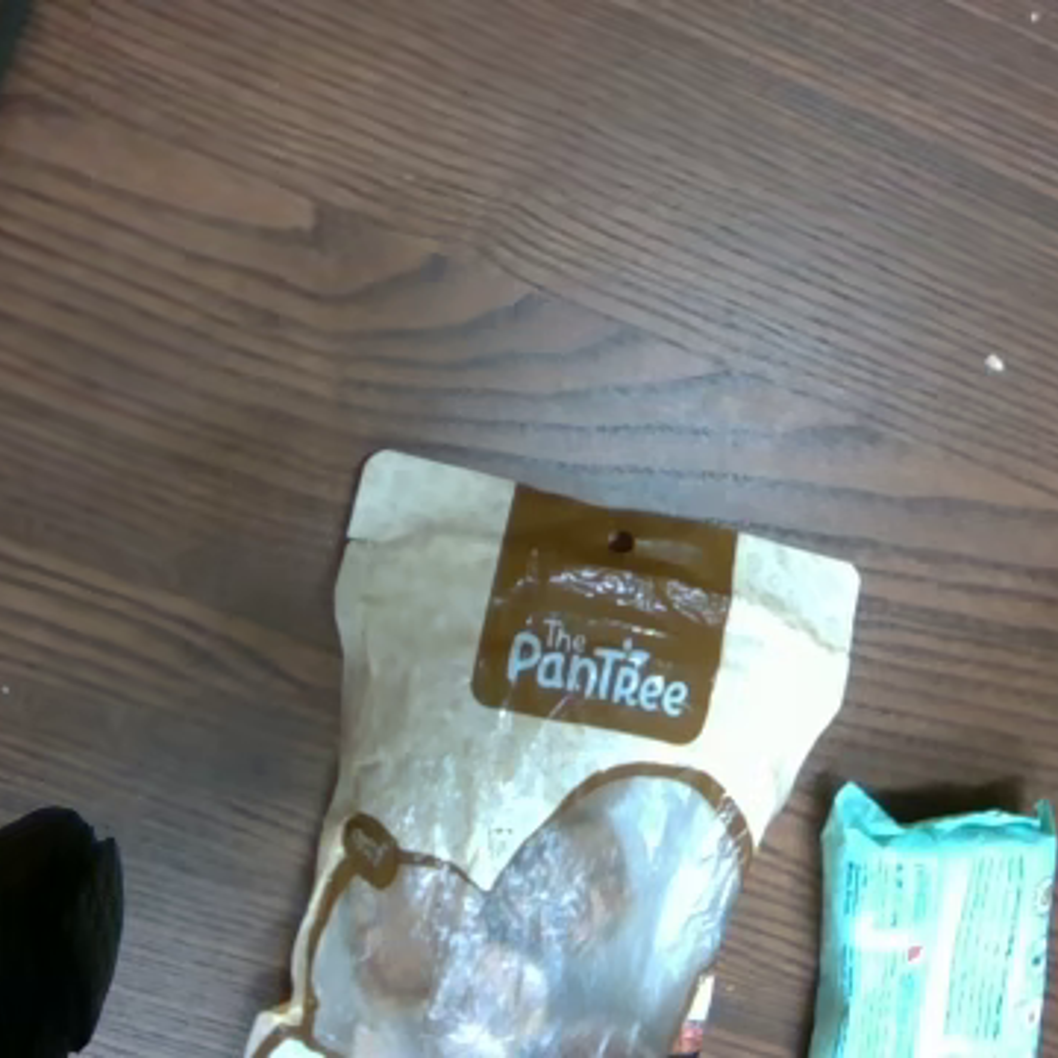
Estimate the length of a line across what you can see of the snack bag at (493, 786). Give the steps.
Actual size ~ 12.5 cm
Endpoints: (343, 758), (755, 837)
Apparent size = sqrt((755 - 343)**2 + (837 - 758)**2) = 420 px
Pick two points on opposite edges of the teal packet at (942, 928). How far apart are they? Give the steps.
Actual size ~ 7.0 cm
Endpoints: (824, 920), (1047, 935)
Apparent size = sqrt((1047 - 824)**2 + (935 - 920)**2) = 224 px
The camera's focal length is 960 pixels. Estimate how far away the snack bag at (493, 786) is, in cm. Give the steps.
Depth = focal length * actual size / apparent size = 960 * 12.5 / 420 = 28.6 cm
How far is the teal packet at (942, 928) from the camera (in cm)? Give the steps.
Depth = focal length * actual size / apparent size = 960 * 7.0 / 224 = 30.0 cm
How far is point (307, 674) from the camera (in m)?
0.289
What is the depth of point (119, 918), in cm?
10.2
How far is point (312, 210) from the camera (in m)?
0.281
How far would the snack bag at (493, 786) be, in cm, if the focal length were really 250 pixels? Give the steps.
Depth = focal length * actual size / apparent size = 250 * 12.5 / 420 = 7.4 cm
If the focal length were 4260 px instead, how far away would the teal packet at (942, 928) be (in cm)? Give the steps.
Depth = focal length * actual size / apparent size = 4260 * 7.0 / 224 = 133.1 cm
